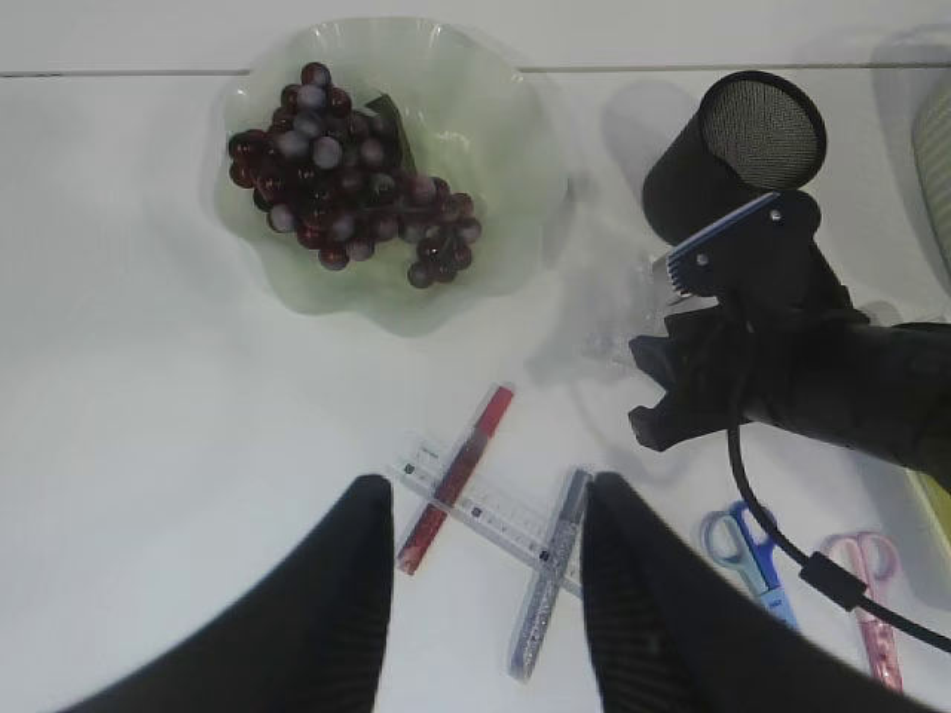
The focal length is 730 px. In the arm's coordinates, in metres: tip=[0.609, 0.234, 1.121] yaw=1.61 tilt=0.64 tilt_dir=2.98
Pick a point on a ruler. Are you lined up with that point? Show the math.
Ruler: at (491, 513)
Spot straight below the gripper: (397, 525)
Error right in the image ≈ 0.059 m
Error up in the image ≈ 0.008 m
Image right, in the arm's axes = (cos(yaw), sin(yaw)) = (cos(1.61), sin(1.61)) = (-0.039, 0.999)
Image up, in the arm's axes = (-sin(yaw), cos(yaw)) = (-0.999, -0.039)
Move = error right × image right + error up × image up = 0.059 × (-0.039, 0.999) + 0.008 × (-0.999, -0.039) = (-0.010, 0.059) m
Target = tip + move = (0.609, 0.234) + (-0.010, 0.059) = (0.599, 0.293) m
Length of the move = √((-0.010)² + 0.059²) = 0.060 m
Lined up (within 0.02 m)? 0.060 ≥ 0.02, so no
